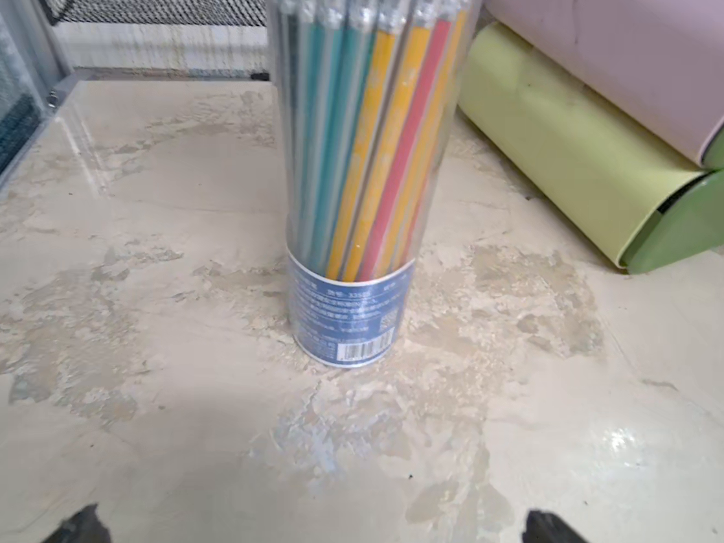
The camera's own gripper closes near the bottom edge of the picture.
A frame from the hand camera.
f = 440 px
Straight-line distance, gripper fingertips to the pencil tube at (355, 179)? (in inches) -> About 4.2 in
